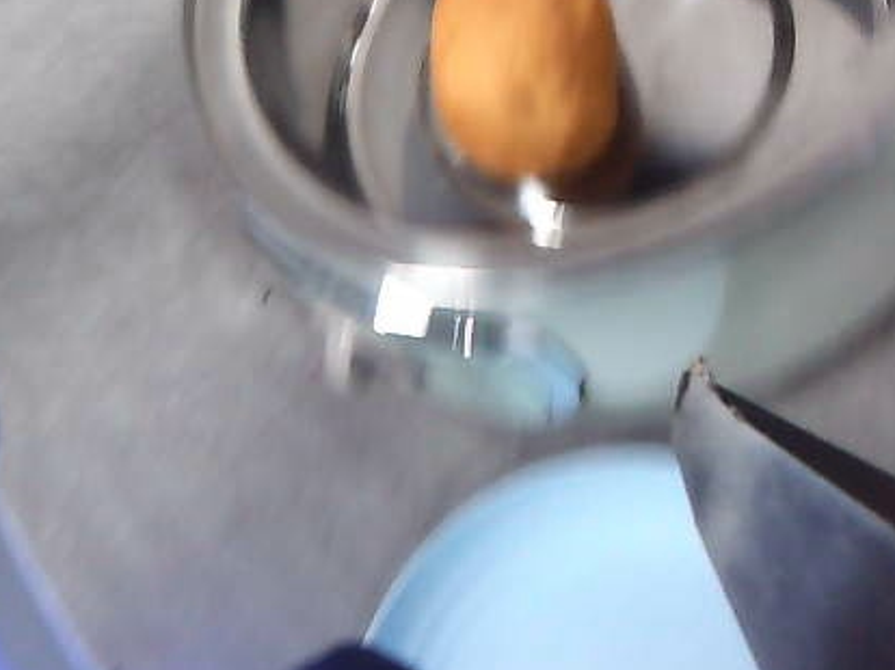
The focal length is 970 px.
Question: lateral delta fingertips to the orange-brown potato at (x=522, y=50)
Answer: 5.7 centimeters right

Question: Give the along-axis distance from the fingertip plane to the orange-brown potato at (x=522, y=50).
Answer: Approx. 18.4 centimeters

